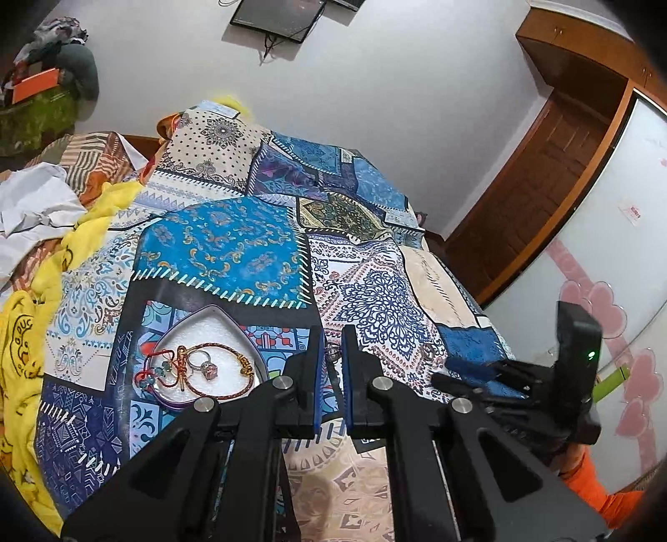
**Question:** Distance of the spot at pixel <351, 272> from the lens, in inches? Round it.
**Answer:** 15 inches from the camera.

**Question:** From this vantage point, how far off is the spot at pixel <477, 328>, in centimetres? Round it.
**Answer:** Somewhere near 40 centimetres.

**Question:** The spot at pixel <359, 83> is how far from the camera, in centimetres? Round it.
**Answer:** I'd say 119 centimetres.

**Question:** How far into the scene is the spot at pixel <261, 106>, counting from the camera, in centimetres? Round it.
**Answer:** 118 centimetres, roughly.

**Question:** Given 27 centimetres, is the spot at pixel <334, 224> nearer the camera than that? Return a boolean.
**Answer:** False

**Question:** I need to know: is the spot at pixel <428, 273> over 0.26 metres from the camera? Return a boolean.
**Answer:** True

